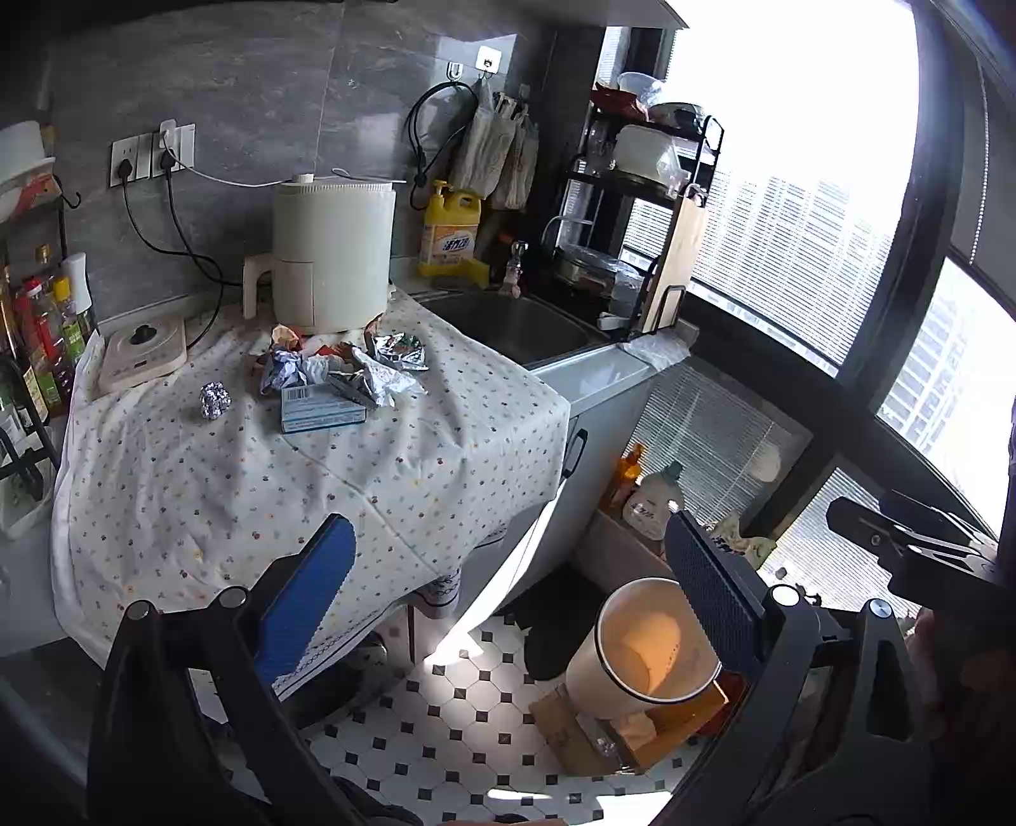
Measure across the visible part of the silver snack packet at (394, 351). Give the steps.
Actual span ≈ 7.2 cm
Endpoints: (374, 351), (424, 351)
Span in pixels = 424 - 374 = 50 px
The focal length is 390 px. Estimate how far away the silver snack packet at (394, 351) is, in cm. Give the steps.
Depth = focal length × actual span / span in pixels = 390 × 7.2 / 50 = 56.2 cm
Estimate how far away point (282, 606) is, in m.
0.068
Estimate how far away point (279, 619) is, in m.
0.066
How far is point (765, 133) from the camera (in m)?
0.613
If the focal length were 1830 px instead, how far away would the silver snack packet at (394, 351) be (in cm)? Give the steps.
Depth = focal length × actual span / span in pixels = 1830 × 7.2 / 50 = 263.5 cm
